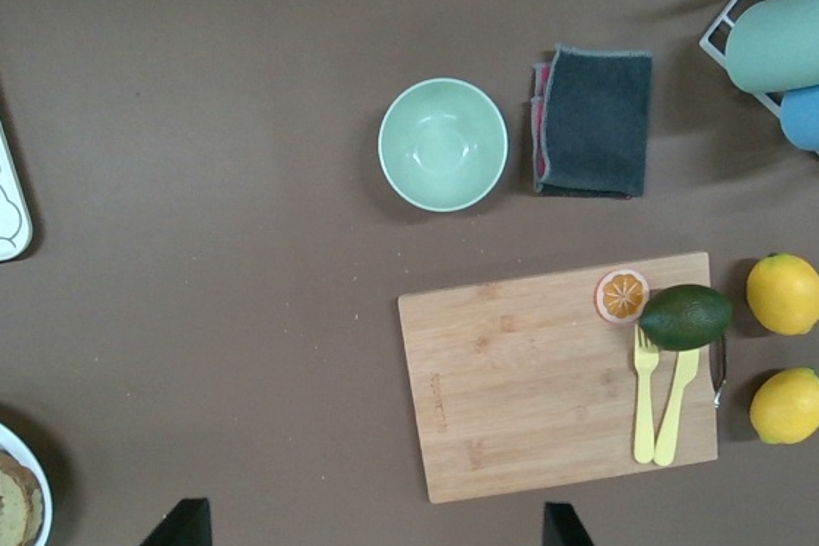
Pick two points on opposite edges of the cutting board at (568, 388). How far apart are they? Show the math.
Actual size ≈ 23.8 cm
Opposite edges: (551, 273), (582, 481)
Size in the image = √((582 - 551)² + (481 - 273)²) = 210 px
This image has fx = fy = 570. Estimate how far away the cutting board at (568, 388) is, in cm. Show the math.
Depth = focal length · actual size / size in the image = 570 · 23.8 / 210 = 64.6 cm
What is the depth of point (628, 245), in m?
0.596
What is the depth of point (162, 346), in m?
0.607
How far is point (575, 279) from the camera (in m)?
0.587
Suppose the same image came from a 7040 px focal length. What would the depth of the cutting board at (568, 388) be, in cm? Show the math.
Depth = focal length · actual size / size in the image = 7040 · 23.8 / 210 = 797.9 cm
